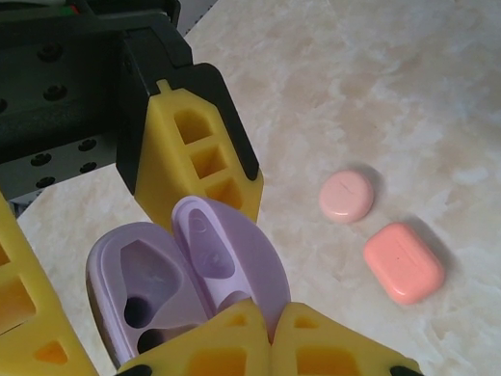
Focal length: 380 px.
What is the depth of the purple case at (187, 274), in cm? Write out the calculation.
True span ≈ 4.5 cm
Edge pixels: (89, 293), (278, 258)
Span in pixels = √((278 - 89)² + (293 - 258)²) = 192 px
Depth = focal length × true span / span in pixels = 380 × 4.5 / 192 = 8.9 cm
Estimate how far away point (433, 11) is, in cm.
39.5
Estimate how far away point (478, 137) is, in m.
0.313
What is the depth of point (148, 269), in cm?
9.3
